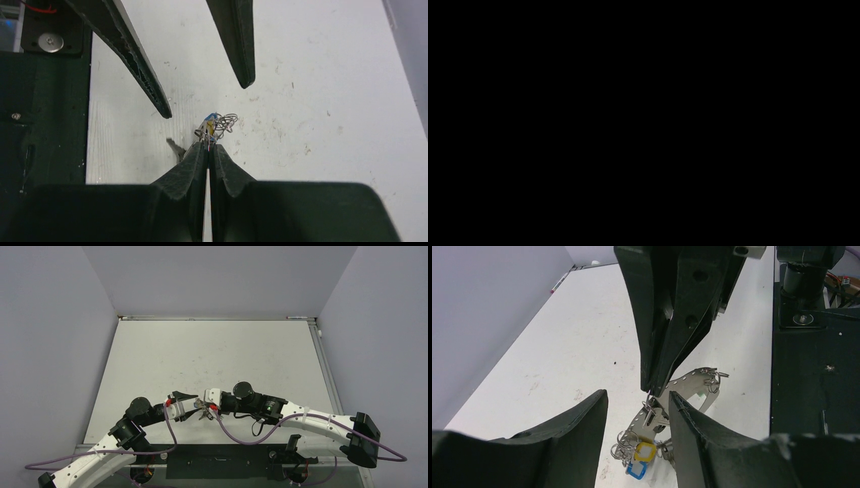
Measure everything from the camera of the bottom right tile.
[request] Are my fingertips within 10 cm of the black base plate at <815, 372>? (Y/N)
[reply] N
